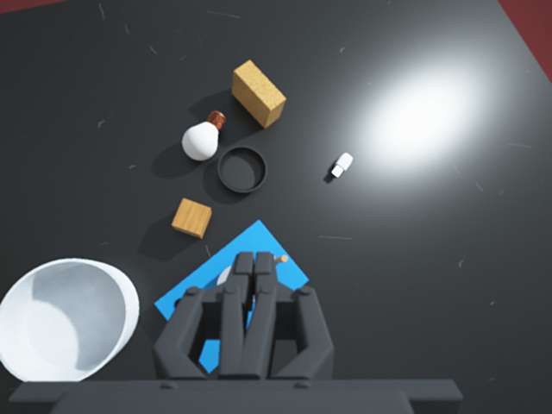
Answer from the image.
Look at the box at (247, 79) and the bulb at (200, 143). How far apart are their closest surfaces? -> 3.4 centimeters
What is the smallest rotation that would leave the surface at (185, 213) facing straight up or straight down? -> 0°
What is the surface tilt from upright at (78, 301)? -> 90°
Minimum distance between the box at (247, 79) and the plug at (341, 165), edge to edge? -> 8.5 centimeters
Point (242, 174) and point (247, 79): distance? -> 9.8 centimeters
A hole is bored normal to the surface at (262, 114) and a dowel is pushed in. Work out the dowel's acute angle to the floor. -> 0°
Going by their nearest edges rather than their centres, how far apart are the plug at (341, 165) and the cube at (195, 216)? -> 14.1 centimeters
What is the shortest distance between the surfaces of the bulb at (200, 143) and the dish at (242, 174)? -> 0.8 centimeters
